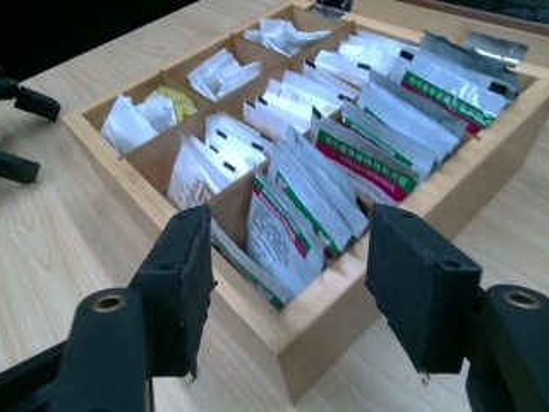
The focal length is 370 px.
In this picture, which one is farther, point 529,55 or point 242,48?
point 242,48

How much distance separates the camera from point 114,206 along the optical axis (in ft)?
0.968

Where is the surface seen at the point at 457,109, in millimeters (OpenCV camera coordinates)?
(98, -52, 205)

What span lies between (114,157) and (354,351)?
0.176 m

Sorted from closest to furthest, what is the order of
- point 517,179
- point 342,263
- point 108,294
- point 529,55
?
point 108,294, point 342,263, point 529,55, point 517,179

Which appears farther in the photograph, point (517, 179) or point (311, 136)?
point (517, 179)

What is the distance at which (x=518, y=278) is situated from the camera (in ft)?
0.724

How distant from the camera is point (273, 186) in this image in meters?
0.188

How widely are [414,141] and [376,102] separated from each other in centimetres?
3.9

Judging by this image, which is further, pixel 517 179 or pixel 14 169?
pixel 14 169

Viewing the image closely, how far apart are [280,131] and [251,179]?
0.140 feet

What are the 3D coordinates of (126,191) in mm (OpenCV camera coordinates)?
(-83, -8, 205)

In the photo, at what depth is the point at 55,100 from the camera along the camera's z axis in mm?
416

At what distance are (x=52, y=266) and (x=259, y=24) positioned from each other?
0.252m

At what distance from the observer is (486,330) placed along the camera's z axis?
2.63 inches

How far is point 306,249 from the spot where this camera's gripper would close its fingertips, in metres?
0.053

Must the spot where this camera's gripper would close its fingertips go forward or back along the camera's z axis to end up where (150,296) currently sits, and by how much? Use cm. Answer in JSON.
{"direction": "back", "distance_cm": 4.3}

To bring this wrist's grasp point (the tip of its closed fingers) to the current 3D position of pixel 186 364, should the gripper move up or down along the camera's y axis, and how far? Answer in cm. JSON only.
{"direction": "down", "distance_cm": 2.5}

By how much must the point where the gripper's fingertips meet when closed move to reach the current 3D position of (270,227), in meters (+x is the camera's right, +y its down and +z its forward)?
(-0.006, 0.004, 0.076)

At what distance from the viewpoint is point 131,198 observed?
0.204m

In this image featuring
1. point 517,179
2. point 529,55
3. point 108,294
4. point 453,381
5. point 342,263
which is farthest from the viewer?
point 517,179

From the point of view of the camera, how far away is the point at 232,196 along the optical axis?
0.194 m

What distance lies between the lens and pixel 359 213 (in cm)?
15.2

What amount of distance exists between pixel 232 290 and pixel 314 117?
102 mm

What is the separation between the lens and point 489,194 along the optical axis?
0.807ft

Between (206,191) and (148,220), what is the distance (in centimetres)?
3.6

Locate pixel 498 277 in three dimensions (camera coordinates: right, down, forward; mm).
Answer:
(130, 42, 222)
